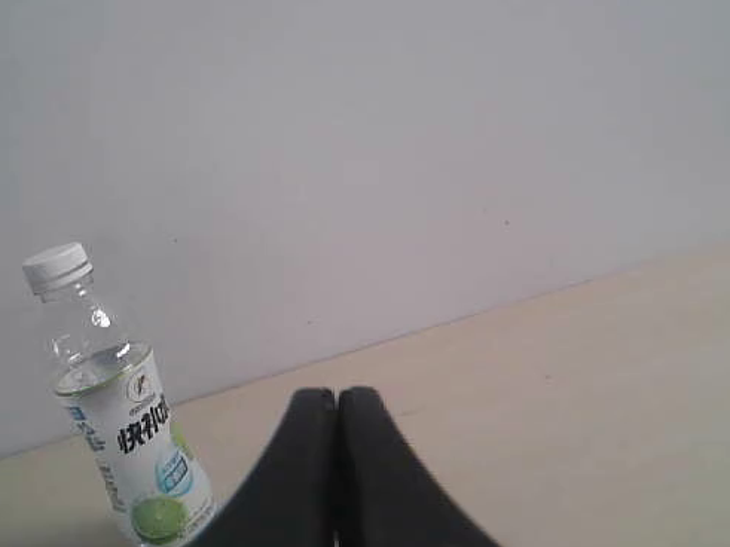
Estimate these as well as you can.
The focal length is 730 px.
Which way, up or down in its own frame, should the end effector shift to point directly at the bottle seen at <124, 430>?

down

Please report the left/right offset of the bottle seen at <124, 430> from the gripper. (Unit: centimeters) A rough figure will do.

left by 13

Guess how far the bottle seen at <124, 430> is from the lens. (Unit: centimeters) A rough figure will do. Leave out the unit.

47

